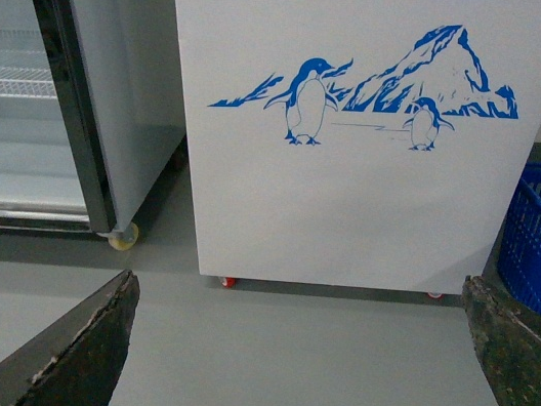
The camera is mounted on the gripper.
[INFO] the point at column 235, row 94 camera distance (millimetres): 574
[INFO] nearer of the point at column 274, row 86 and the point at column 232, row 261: point at column 274, row 86
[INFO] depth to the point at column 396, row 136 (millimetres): 574
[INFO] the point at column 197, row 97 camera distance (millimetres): 582
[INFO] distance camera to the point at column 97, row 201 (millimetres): 694
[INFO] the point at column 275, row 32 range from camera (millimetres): 537
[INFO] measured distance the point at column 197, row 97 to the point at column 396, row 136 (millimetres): 286
